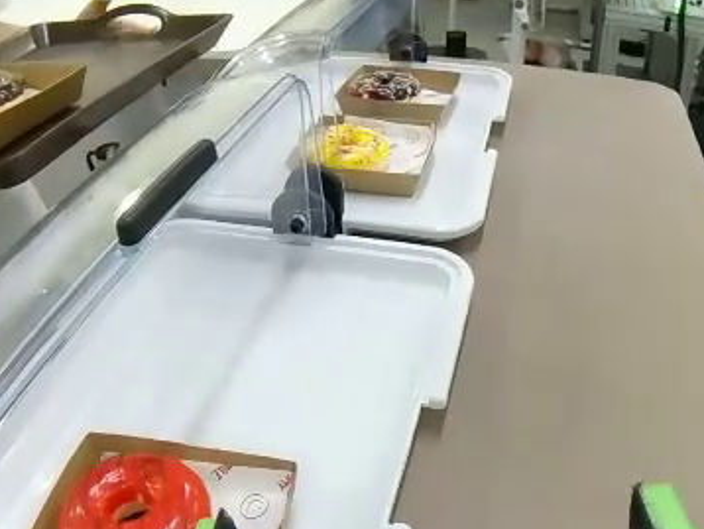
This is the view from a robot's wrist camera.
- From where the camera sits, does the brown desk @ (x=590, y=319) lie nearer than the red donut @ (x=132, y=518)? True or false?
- False.
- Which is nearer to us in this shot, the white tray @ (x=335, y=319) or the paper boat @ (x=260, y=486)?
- That's the paper boat.
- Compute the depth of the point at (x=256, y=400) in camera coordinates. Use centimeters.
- It's roughly 49.3 centimetres from the lens.
